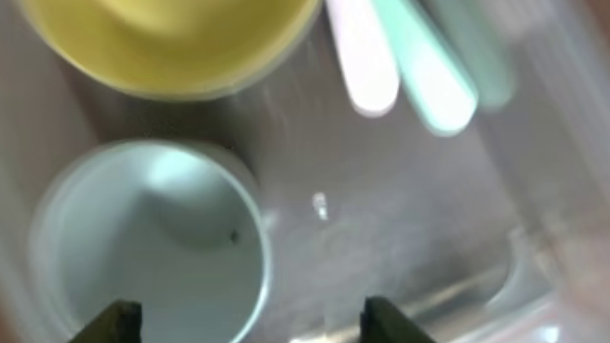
How far does the camera sit from the point at (85, 252)? -> 20.4 centimetres.
Distance from camera to the point at (479, 200): does it exceed 12 centimetres? Answer yes or no. -> Yes.
am i right that the point at (597, 2) is further from camera than the point at (345, 333)
Answer yes or no. -> Yes.
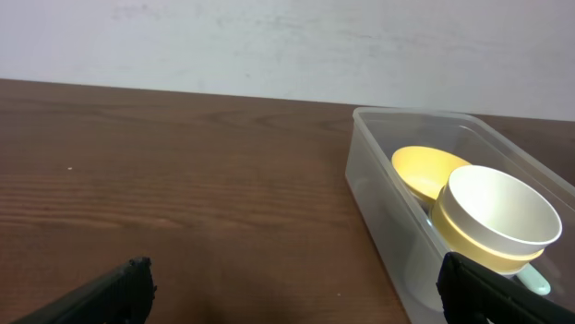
How far does the camera sit from the point at (481, 280)? -> 7.0 centimetres.
Distance from camera to the point at (310, 197): does it exceed 16 centimetres? Answer yes or no. -> Yes.
am i right that the point at (216, 16) is further from camera than the point at (434, 105)
Answer yes or no. -> No.
